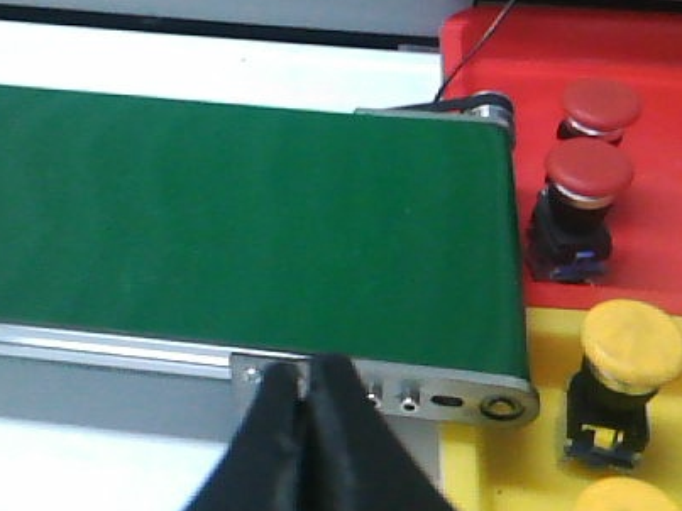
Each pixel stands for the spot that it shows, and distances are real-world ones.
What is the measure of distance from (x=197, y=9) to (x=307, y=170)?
25.0 cm

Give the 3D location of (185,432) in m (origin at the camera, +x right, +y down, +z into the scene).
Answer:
(-0.068, 0.077, 0.367)

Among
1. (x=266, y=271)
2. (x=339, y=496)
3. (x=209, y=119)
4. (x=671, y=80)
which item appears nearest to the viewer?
(x=339, y=496)

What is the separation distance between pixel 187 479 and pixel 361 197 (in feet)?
0.463

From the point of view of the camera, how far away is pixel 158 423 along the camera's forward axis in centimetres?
36.9

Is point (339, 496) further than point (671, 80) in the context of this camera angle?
No

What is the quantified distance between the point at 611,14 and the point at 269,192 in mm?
294

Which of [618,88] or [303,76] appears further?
[303,76]

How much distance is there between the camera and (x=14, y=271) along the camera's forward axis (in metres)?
0.334

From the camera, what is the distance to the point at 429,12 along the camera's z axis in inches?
21.87

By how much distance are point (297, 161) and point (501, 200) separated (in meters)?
0.095

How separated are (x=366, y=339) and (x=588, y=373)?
0.086 metres

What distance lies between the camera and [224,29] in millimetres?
586

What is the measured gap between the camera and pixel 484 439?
1.122 ft

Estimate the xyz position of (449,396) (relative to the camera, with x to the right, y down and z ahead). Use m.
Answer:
(0.040, 0.052, 0.318)

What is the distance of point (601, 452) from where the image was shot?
0.336 meters

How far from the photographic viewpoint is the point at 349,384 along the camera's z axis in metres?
0.104

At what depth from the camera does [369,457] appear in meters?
0.087

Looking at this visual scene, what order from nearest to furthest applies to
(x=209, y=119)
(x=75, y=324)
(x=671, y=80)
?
(x=75, y=324), (x=209, y=119), (x=671, y=80)

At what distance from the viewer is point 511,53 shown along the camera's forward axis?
0.557m

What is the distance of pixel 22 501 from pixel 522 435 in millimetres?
210

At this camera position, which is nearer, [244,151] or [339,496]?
[339,496]

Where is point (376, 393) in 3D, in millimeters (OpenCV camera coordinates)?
(13, 51, 313)
